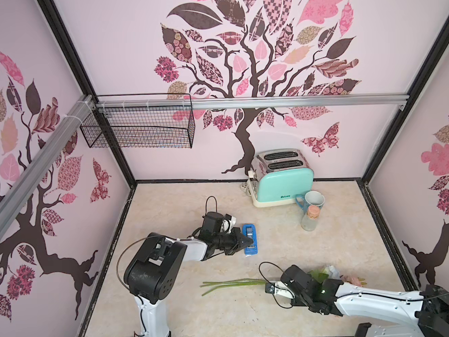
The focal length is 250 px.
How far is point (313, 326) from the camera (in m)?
0.813
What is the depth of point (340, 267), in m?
0.944
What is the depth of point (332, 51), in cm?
83.1
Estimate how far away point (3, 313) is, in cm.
59.0
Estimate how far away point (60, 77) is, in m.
0.806
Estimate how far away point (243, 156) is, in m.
1.187
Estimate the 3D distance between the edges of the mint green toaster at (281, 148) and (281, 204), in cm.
24.6
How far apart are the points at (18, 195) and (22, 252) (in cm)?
15.5
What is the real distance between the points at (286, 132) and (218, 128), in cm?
30.3
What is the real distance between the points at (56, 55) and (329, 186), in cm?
116.9
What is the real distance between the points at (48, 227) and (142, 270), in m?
0.424
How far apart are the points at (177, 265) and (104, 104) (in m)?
0.722
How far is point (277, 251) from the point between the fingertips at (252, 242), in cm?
12.2
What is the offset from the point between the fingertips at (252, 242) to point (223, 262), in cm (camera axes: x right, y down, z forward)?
-11.2, 8.1, 1.9
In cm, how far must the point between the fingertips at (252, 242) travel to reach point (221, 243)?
14.8
